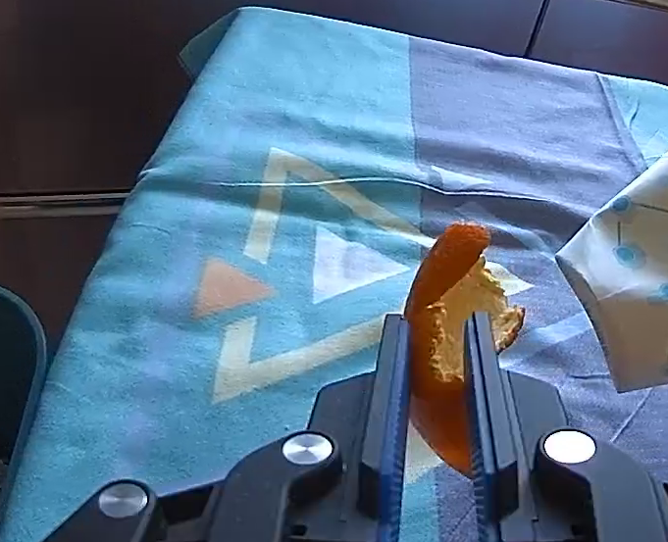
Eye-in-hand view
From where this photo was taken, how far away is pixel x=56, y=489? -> 6.6 in from the camera.
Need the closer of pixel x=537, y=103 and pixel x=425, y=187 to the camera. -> Pixel x=425, y=187, by the look of it.
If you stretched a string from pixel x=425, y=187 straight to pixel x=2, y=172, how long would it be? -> Somewhere around 21.4 in.
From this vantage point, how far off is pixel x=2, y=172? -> 24.5 in from the camera.
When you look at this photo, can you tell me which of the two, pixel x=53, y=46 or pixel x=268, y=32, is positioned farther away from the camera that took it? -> My answer is pixel x=53, y=46.
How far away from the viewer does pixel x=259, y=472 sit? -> Roughly 3.2 in from the viewpoint.
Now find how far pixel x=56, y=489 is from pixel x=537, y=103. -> Roughly 14.8 in in a straight line.
